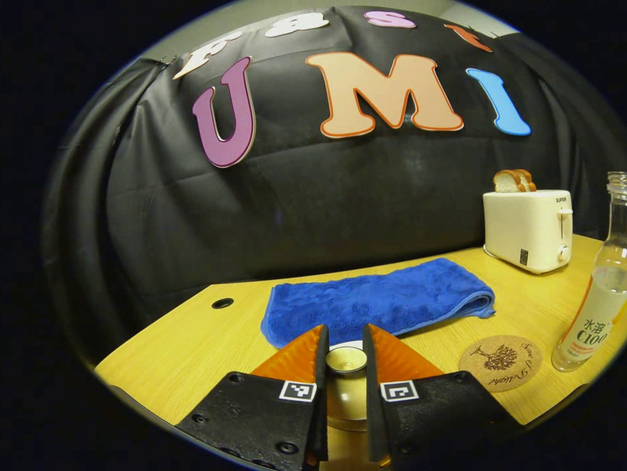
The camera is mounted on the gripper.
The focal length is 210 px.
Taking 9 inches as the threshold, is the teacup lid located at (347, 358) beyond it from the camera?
no

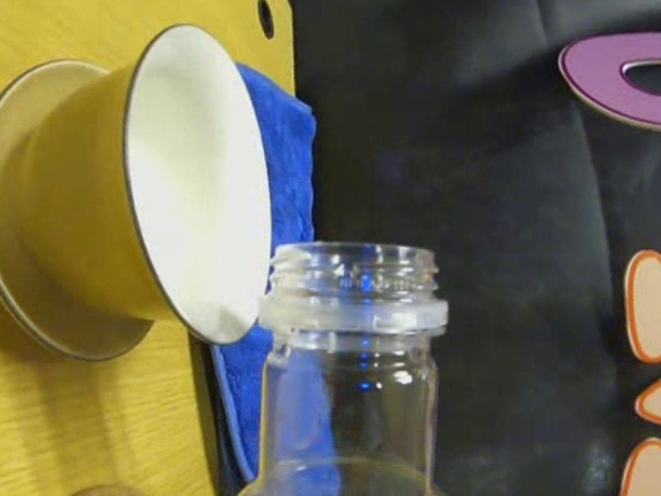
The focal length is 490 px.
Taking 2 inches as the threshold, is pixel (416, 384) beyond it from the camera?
yes

